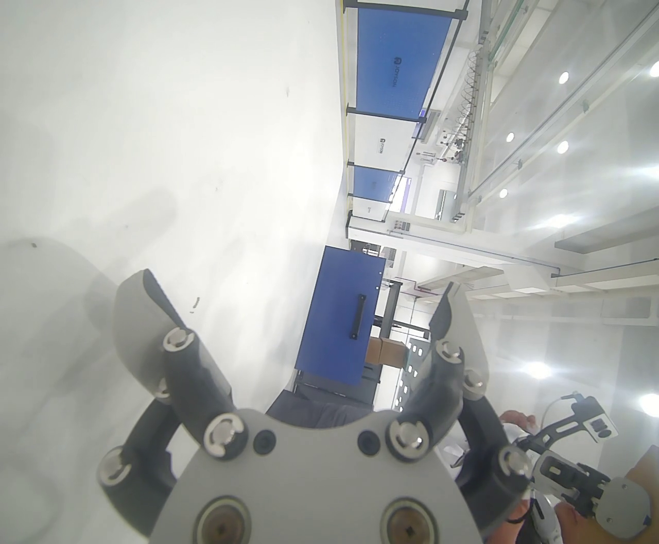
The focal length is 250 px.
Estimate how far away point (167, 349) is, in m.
0.077
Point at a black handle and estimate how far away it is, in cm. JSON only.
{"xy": [362, 297], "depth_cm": 77.0}
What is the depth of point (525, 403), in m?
4.894
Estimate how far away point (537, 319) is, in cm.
535.5
